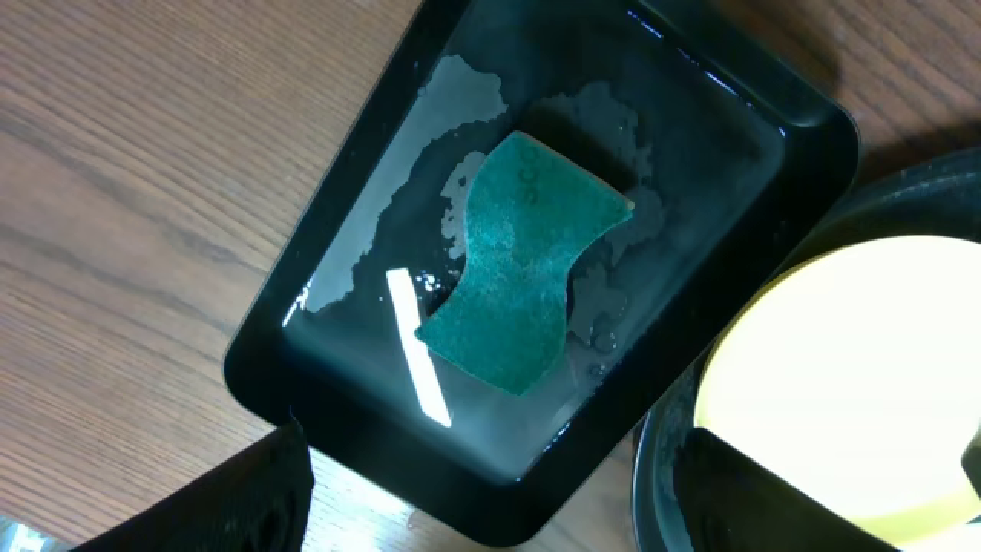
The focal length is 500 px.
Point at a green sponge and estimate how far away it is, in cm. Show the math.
Location: (543, 207)
Endpoints: (468, 372), (569, 162)
Size in the image = √((569 − 468)² + (372 − 162)²) = 233 px
Actual size ≈ 11.2 cm
Distance from the camera = focal length × actual size / size in the image = 500 × 11.2 / 233 = 24.0 cm
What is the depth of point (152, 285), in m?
0.277
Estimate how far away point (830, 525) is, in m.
0.061
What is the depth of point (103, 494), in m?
0.321
